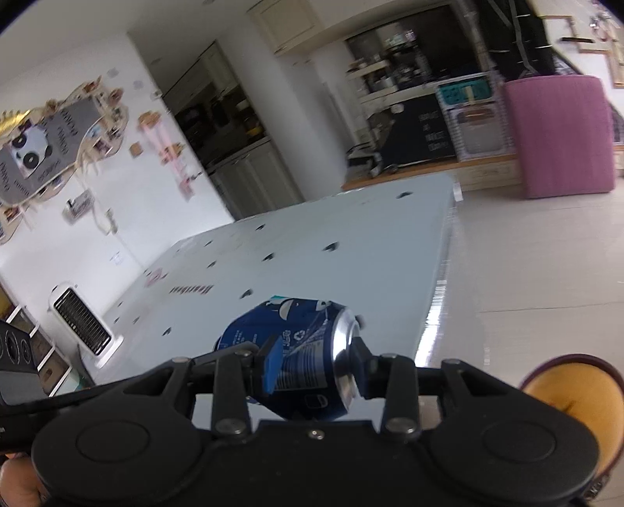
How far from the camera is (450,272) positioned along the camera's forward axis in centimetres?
39.0

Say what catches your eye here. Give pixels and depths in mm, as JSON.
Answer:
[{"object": "white heater", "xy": [78, 324], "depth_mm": 527}]

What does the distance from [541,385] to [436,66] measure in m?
2.234

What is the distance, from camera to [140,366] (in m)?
0.492

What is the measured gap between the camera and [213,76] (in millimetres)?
2091

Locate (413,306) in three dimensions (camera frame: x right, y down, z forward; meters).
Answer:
(0.107, 0.040, 0.315)

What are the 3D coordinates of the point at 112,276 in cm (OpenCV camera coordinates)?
(-88.8, 2.5, 102.3)

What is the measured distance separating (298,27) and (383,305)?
213.2cm

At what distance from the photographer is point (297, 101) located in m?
1.981

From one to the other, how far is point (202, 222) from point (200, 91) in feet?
6.137

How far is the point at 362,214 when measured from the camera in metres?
0.572

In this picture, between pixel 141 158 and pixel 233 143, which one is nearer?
pixel 141 158

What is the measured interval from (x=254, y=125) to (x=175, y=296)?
2.188 m

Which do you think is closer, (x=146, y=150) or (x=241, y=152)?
(x=146, y=150)

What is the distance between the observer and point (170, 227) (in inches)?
49.86

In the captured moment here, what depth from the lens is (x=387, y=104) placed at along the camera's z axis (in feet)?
5.955

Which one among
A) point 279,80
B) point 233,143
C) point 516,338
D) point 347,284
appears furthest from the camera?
point 233,143

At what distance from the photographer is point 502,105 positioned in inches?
52.84
